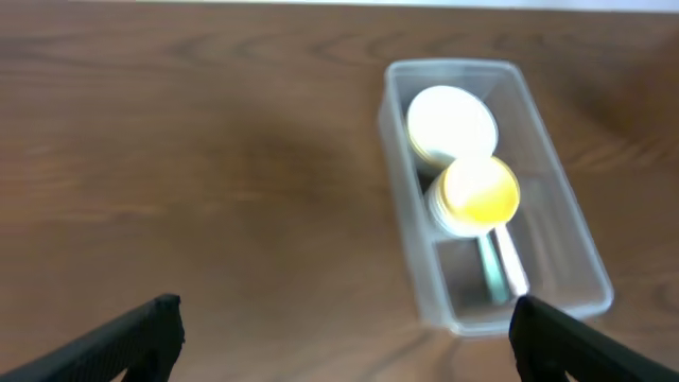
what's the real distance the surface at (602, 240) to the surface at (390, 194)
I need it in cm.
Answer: 31.6 cm.
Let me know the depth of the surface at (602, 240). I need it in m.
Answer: 0.490 m.
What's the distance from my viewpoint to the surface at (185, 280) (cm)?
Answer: 37.8 cm.
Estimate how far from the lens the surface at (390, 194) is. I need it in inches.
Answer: 18.2 in.
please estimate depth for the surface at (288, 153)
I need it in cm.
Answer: 46.2 cm.
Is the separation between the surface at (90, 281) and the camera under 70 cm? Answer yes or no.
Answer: Yes.
